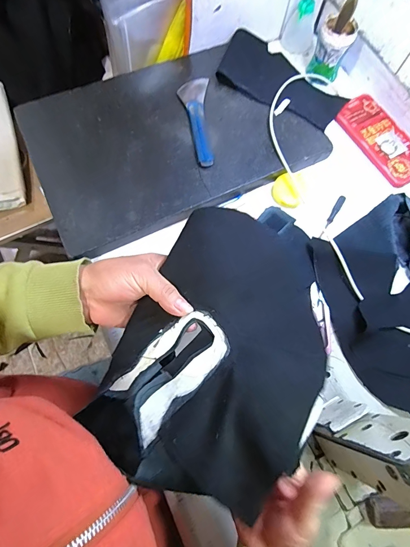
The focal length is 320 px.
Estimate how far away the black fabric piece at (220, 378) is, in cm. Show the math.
Endpoints: (275, 230), (135, 485)
Actual size ≈ 24.3 cm
Size in pixels = √((275 - 135)² + (485 - 230)²) = 291 px
Depth = focal length × actual size / size in pixels = 320 × 24.3 / 291 = 26.7 cm
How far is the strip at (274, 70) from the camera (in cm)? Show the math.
Endpoints: (226, 48), (333, 119)
Actual size ≈ 20.0 cm
Size in pixels = √((333 - 226)² + (119 - 48)²) = 128 px
Depth = focal length × actual size / size in pixels = 320 × 20.0 / 128 = 50.0 cm
